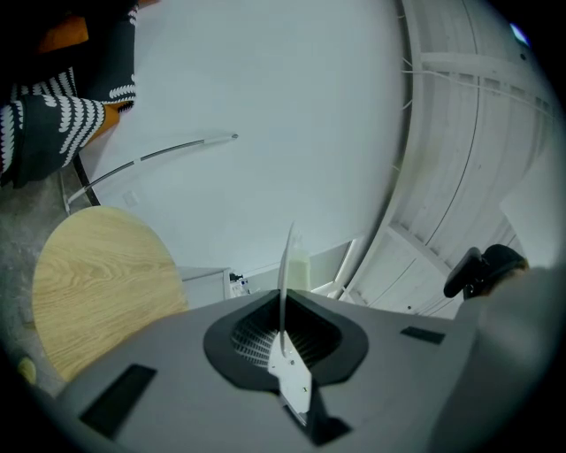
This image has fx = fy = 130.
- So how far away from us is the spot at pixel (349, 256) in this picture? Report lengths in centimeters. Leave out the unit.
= 203.9
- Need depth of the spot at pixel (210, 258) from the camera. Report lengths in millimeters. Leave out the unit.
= 1037
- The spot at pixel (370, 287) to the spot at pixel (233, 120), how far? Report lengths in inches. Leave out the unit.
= 114.3
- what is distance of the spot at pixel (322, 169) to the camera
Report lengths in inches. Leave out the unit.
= 36.3
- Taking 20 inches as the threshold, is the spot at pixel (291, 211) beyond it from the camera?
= yes
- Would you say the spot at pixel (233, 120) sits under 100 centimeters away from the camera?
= yes
